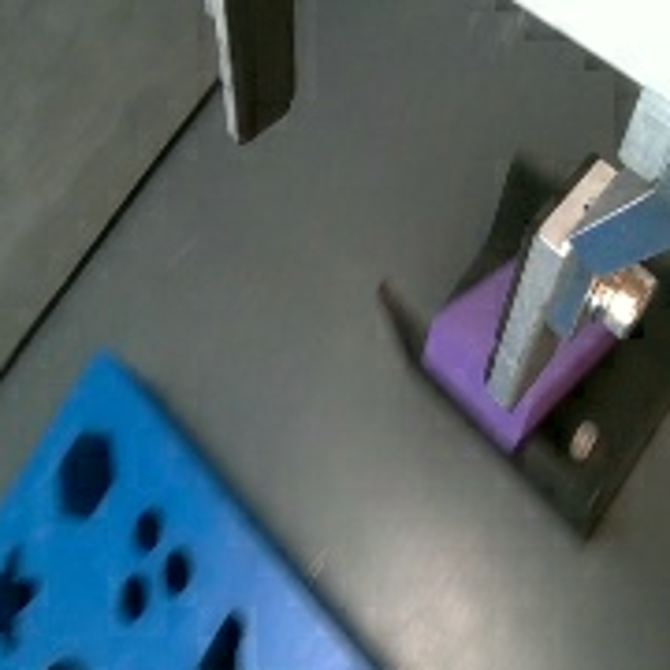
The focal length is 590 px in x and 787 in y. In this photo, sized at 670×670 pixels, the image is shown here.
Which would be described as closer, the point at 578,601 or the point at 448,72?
the point at 578,601

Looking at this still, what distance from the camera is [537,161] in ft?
1.189

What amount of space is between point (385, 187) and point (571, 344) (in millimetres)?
167

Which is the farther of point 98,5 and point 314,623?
point 98,5

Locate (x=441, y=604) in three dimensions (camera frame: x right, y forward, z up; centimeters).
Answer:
(5.5, 30.0, -10.5)

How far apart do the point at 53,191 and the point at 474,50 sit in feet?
1.057

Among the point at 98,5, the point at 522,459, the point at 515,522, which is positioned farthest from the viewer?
the point at 98,5

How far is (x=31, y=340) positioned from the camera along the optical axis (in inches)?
17.99

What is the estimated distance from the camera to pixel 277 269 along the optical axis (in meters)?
0.402

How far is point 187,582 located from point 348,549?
0.089 metres

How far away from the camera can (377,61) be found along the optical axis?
43.1 centimetres

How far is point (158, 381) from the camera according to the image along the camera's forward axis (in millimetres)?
404

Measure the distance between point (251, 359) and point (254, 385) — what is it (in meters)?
0.015

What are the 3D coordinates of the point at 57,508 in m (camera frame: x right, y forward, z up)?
(-0.161, 0.336, -0.075)

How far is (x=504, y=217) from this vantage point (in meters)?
0.340

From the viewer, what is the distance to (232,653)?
11.94 inches

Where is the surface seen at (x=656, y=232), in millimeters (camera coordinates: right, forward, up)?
(53, 95, 13)

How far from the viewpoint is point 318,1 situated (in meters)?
0.472

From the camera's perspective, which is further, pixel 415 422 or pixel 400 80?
pixel 400 80

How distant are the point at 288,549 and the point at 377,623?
0.201 feet

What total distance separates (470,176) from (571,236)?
0.928ft

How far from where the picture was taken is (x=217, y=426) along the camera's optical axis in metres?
0.377

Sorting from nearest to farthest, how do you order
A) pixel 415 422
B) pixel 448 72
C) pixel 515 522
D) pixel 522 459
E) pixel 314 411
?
pixel 522 459, pixel 515 522, pixel 415 422, pixel 314 411, pixel 448 72
